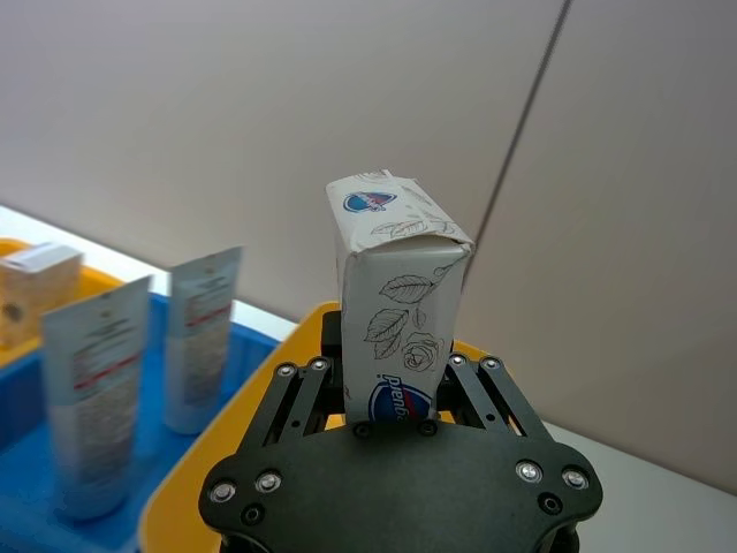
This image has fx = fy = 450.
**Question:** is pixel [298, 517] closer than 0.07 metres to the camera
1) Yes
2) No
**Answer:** 2)

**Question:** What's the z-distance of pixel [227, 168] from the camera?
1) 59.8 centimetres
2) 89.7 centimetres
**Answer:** 1)

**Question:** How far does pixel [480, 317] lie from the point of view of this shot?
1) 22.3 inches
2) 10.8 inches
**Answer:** 1)

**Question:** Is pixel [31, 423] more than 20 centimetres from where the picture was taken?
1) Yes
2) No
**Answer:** 1)

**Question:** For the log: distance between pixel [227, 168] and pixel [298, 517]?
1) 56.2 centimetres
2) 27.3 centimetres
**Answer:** 1)

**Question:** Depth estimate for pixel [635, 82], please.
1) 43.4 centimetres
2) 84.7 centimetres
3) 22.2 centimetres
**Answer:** 1)

